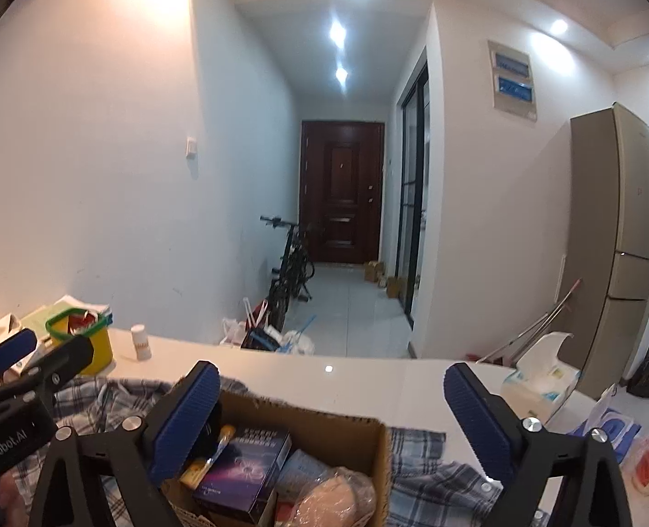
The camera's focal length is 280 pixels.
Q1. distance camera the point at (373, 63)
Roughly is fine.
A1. Estimated at 90 inches.

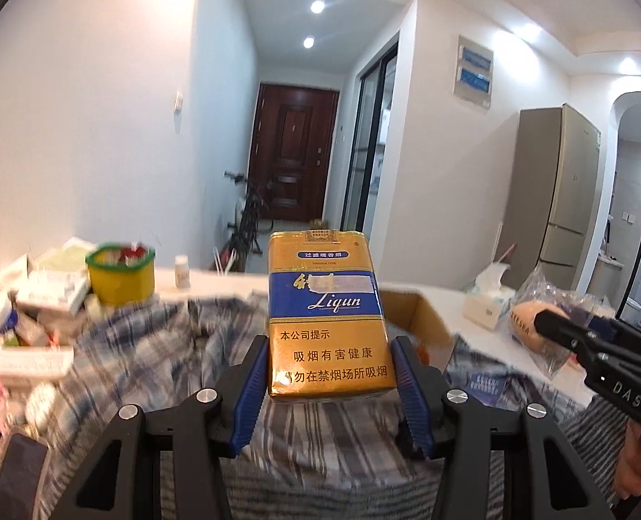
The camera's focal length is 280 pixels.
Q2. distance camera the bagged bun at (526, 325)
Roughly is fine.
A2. Estimated at 6 inches.

